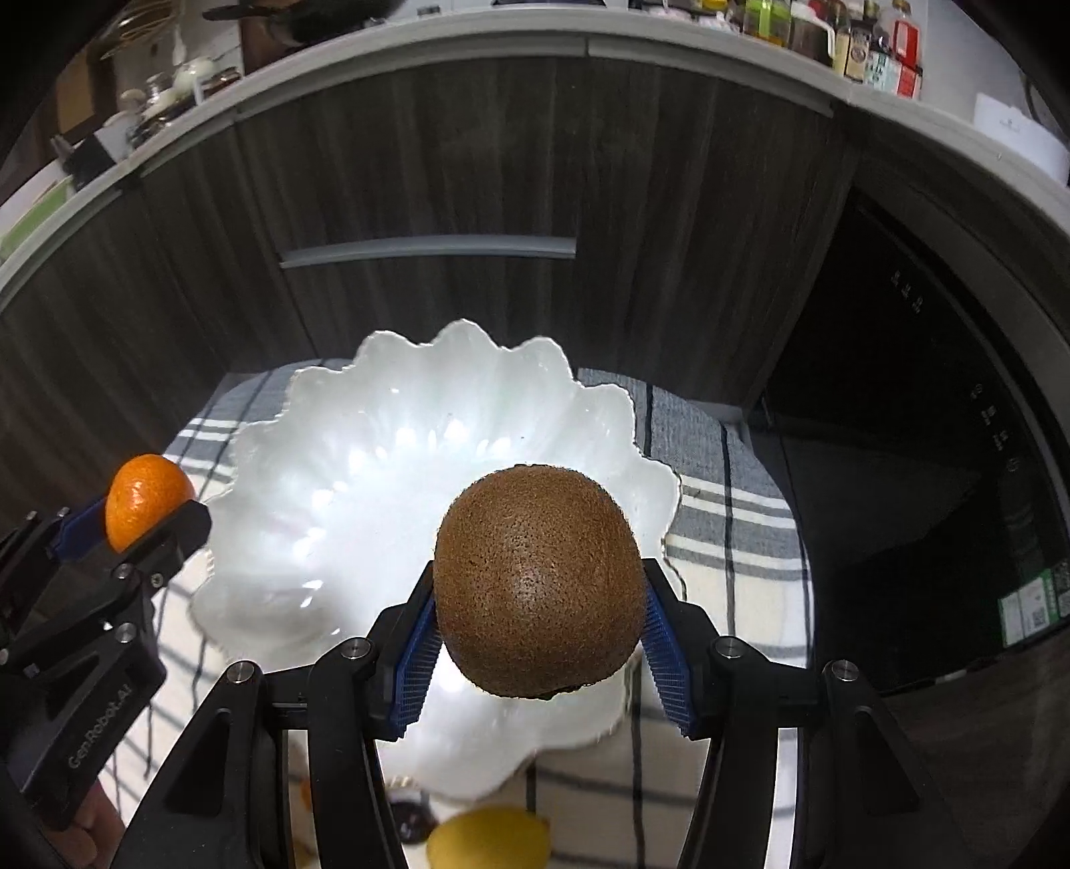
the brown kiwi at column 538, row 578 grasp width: 5.2 cm
